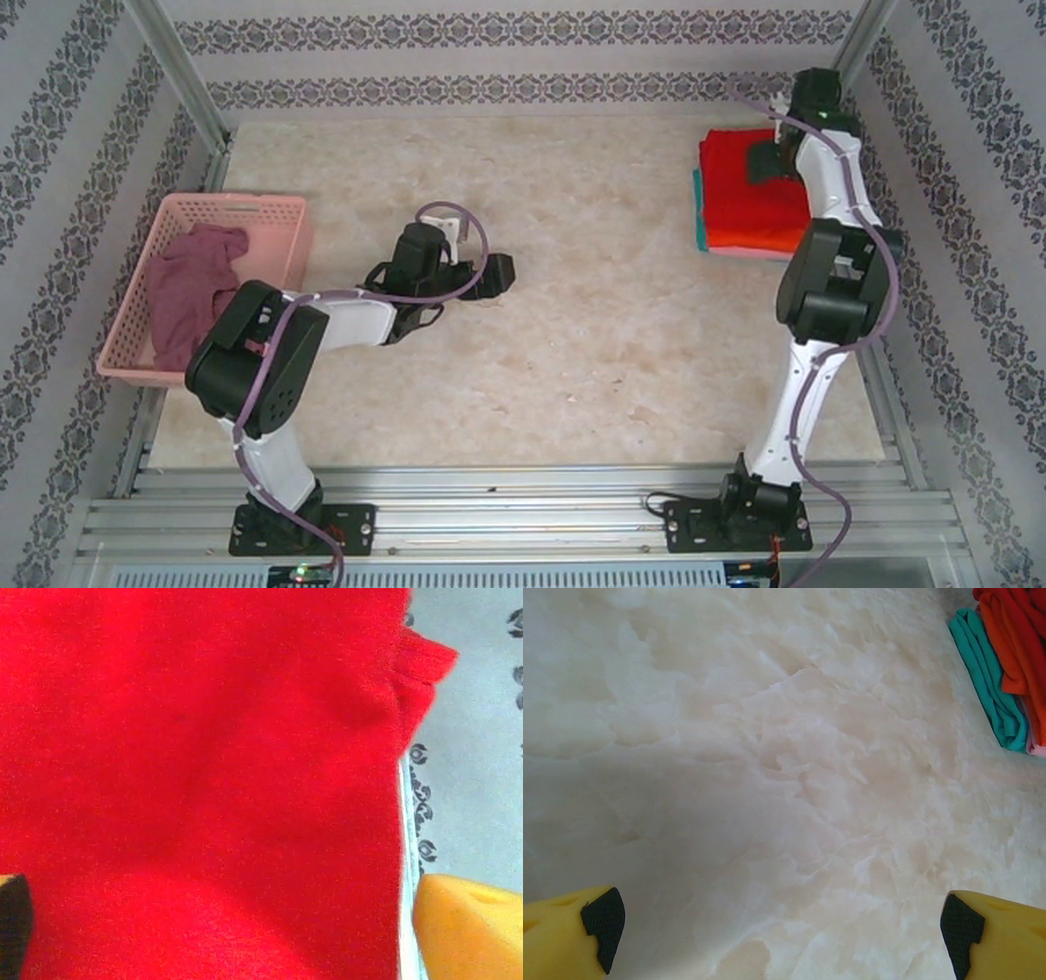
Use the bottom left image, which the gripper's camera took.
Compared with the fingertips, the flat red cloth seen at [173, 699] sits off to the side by 0.013 m left.
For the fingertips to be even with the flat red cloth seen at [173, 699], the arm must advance 0.049 m.
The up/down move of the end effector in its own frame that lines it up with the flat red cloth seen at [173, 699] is 0.024 m up.
